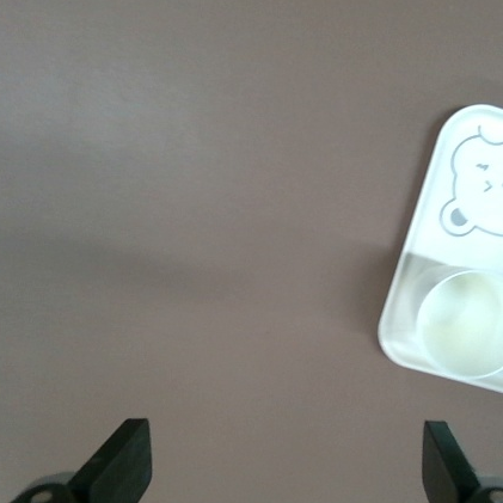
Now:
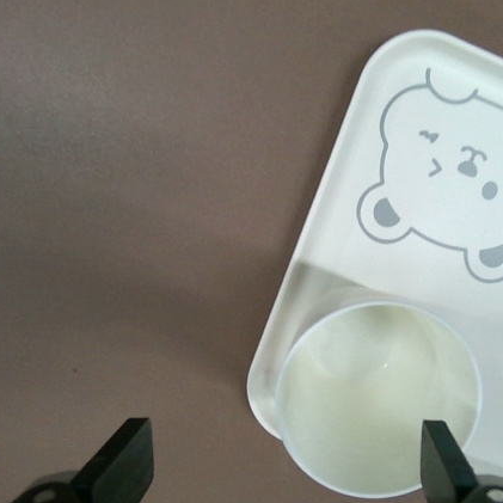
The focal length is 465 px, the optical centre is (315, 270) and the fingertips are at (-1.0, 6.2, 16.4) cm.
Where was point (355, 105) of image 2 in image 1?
[437, 154]
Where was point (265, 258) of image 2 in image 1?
[384, 252]
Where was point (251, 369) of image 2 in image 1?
[380, 323]
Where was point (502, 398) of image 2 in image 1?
out of view
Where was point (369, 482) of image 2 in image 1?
[470, 372]
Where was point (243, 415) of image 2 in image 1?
[375, 353]
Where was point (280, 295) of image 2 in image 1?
[396, 275]
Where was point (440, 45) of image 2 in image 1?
[488, 112]
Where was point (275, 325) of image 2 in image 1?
[394, 294]
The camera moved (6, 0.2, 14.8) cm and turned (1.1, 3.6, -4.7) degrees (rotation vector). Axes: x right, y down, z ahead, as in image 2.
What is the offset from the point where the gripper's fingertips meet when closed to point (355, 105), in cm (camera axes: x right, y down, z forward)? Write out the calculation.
In image 1: (437, 154)
Lens distortion: small
With the camera's turn undone = (437, 154) rotated by (-1.1, -3.6, 4.7) degrees = (414, 174)
Parallax in y = 174 - 105 = 69 px
Pixels from centre = 174 - 270 = -96 px
Depth = (focal length · move down - pixels from centre · move ahead) / parallax = (465 · 0.2 - (-96) · 14.8) / 69 = (93 - (-1420.8)) / 69 = 1513.8 / 69 = 21.9 cm
Right of the camera = (x - centre x) · depth / focal length = (355 - 315) · 21.9 / 465 = 1.9 cm
Down from the camera = (y - centre y) · depth / focal length = (105 - 270) · 21.9 / 465 = -7.8 cm
From the fingertips = (right, down, depth) - fingertips = (1.9, -7.8, 21.9) - (-1.0, 6.2, 16.4) = (2.9, -14.0, 5.5) cm
Between the fingers? no
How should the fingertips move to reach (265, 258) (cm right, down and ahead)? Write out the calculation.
In image 1: (384, 252)
Lens distortion: small
With the camera's turn undone = (384, 252) rotated by (-1.1, -3.6, 4.7) degrees = (355, 266)
Parallax in x = 355 - 265 = 90 px
Pixels from centre = 355 - 315 = 40 px
Depth = (focal length · move right - pixels from centre · move ahead) / parallax = (465 · 6 - 40 · 14.8) / 90 = (2790 - 592) / 90 = 2198 / 90 = 24.4 cm
Right of the camera = (x - centre x) · depth / focal length = (265 - 315) · 24.4 / 465 = -2.6 cm
Down from the camera = (y - centre y) · depth / focal length = (258 - 270) · 24.4 / 465 = -0.6 cm
From the fingertips = (right, down, depth) - fingertips = (-2.6, -0.6, 24.4) - (-1.0, 6.2, 16.4) = (-1.6, -6.8, 8.0) cm
Between the fingers? no
